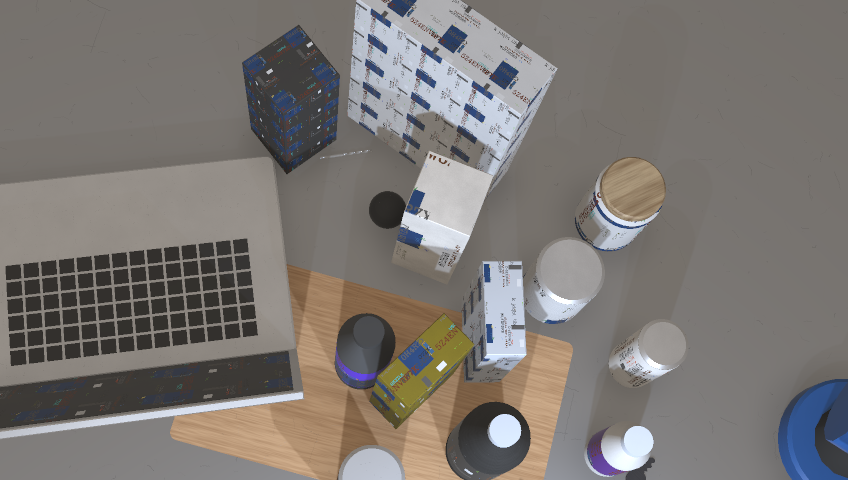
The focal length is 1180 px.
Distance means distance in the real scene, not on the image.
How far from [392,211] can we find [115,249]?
1.015 ft

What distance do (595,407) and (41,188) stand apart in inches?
26.19

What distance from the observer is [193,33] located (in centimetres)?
139.5

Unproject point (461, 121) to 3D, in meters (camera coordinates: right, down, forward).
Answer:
(0.038, -0.119, 1.184)

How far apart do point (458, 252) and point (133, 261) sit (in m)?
0.368

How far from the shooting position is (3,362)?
1261 millimetres

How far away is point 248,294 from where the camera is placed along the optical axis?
1304 millimetres

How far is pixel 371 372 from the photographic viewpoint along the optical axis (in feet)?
3.909

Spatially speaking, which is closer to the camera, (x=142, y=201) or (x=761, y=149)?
(x=142, y=201)

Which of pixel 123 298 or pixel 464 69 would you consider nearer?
pixel 464 69

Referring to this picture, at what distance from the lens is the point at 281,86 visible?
46.66 inches

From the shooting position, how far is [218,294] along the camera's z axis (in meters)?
1.302

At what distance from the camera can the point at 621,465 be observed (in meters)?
1.205

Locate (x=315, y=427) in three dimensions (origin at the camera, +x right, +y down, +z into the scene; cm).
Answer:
(-11.8, 20.4, 128.4)

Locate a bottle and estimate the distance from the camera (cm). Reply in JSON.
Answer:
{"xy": [488, 442], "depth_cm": 112.4}

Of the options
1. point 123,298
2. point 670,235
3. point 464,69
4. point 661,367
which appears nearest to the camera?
point 464,69

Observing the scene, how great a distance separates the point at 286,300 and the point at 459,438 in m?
0.267

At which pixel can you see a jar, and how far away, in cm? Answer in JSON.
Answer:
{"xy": [620, 203], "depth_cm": 124.8}

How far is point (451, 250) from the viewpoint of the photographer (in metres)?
1.212
